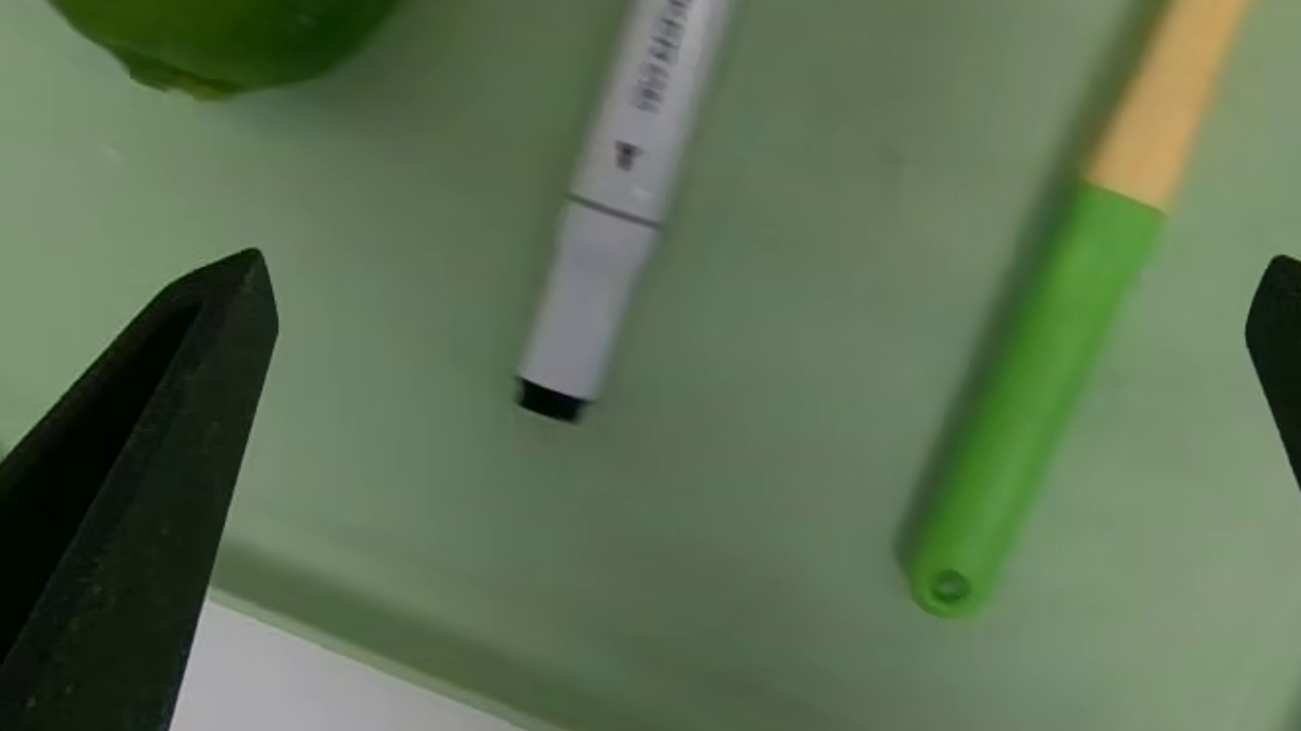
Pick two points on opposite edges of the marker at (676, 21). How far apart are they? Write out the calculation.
Actual size ≈ 1.6 cm
Edges: (630, 6), (722, 36)
Size in pixels = √((722 - 630)² + (36 - 6)²) = 97 px
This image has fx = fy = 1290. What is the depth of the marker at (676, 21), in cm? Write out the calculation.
Distance from the camera = focal length · actual size / size in pixels = 1290 · 1.6 / 97 = 21.3 cm
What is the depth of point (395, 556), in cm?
23.9
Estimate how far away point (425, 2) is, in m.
0.224
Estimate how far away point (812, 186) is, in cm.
22.2
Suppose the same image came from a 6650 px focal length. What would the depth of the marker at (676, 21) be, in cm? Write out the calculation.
Distance from the camera = focal length · actual size / size in pixels = 6650 · 1.6 / 97 = 109.7 cm
